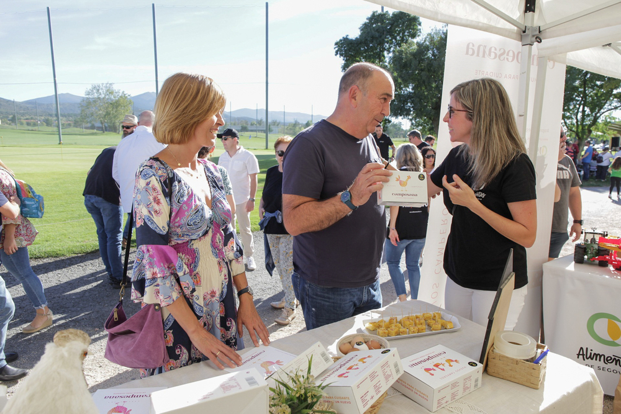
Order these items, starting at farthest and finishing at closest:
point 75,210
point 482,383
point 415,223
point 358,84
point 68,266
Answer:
point 75,210, point 68,266, point 415,223, point 358,84, point 482,383

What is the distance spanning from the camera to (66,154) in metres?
13.1

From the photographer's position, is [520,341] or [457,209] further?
[457,209]

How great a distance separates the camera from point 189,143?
169 cm

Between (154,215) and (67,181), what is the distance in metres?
12.8

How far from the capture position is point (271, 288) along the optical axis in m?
5.17

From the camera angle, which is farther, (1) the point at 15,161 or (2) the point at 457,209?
(1) the point at 15,161

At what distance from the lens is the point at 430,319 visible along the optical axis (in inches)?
75.6

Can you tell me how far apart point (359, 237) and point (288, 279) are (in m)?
2.46

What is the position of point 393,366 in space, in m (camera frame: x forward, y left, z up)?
(1.28, -0.28, -0.55)

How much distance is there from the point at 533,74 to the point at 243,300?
3352mm

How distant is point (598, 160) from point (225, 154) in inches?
881

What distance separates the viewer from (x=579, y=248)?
10.8 feet

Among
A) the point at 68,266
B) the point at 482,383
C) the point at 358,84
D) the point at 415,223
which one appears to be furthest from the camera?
the point at 68,266

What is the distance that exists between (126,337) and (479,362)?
1.43m

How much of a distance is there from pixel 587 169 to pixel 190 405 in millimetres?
23769

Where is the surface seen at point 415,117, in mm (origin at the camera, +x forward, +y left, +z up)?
(23328, -6542, 5597)

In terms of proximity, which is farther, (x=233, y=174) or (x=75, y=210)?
(x=75, y=210)

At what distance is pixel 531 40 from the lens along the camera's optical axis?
10.2 ft

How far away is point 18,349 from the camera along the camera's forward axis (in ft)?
11.4

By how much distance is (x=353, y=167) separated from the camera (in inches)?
82.1

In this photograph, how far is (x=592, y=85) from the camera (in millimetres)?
23969

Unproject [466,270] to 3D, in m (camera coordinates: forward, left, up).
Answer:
(2.27, -0.94, -0.38)
